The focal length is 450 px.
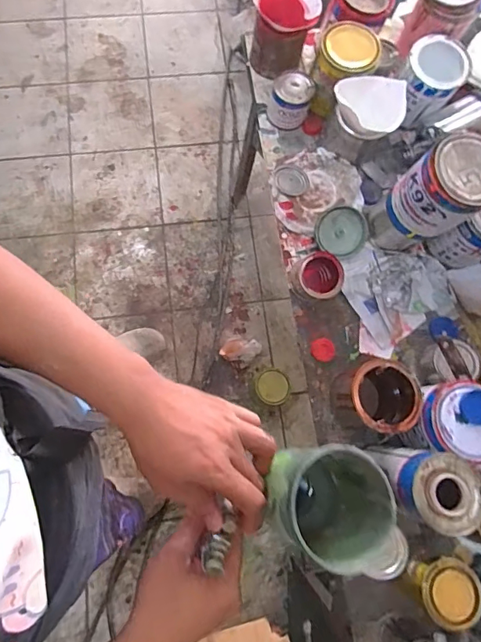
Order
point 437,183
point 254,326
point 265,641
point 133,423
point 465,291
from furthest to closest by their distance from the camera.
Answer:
point 254,326 > point 265,641 > point 465,291 > point 437,183 > point 133,423

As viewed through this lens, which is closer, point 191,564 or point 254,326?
point 191,564

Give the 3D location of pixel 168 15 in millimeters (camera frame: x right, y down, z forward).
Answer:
(-290, -1226, 1658)

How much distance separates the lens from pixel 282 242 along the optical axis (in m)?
0.783

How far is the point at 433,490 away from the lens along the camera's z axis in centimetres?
54.5

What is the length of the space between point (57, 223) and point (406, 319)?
3.809 ft

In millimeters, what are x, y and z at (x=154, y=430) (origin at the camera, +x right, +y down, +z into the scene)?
(-70, 83, 362)

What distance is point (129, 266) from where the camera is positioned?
143.8 centimetres

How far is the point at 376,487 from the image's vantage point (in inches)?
14.85

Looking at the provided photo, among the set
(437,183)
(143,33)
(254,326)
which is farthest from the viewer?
(143,33)

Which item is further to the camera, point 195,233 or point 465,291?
point 195,233

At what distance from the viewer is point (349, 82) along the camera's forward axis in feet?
2.348

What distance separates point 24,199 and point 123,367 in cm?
133.8

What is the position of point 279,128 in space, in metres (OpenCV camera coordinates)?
(0.070, -0.369, 0.819)

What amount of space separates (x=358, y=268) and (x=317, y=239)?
86 mm

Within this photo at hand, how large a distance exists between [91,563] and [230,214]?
3.823ft

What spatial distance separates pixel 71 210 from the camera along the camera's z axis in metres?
1.456

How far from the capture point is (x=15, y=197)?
144.7 cm

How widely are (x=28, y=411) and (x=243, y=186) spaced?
3.926 feet

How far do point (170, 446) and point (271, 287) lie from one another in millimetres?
1164

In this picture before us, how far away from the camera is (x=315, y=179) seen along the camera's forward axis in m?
0.790

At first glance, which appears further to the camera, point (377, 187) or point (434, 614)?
point (377, 187)

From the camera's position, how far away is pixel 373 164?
831 millimetres
